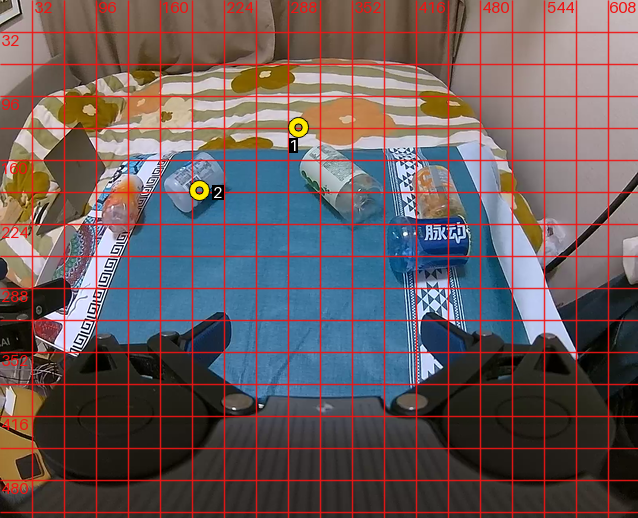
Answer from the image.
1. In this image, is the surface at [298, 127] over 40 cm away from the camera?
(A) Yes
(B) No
A
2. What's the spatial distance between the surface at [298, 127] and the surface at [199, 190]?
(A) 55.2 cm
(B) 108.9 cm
A
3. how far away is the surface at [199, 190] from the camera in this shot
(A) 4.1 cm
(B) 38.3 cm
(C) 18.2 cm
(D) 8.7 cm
B
